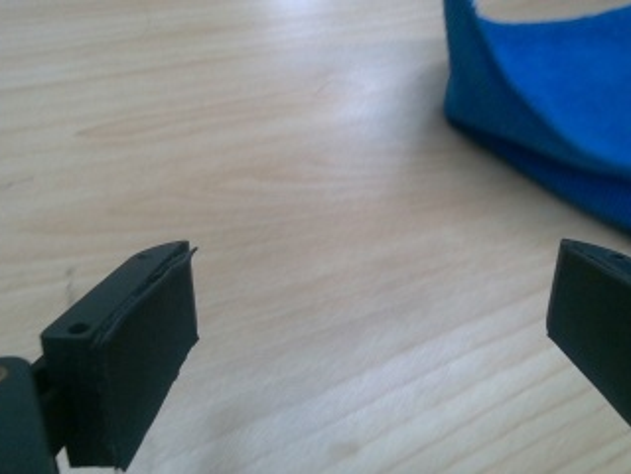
Looking at the blue cloth at (616, 127) and the spot at pixel (227, 419), the camera sits closer to the spot at pixel (227, 419).
The spot at pixel (369, 42) lies at roughly 11.3 inches from the camera.
The distance between the lens and the spot at pixel (93, 95) is 9.0 inches.
The spot at pixel (227, 419) and the blue cloth at (616, 127) are 10.5 inches apart.
The estimated depth of the spot at pixel (365, 208) from the camera is 7.8 inches.
The distance from the camera to the spot at pixel (316, 283) is 6.7 inches.
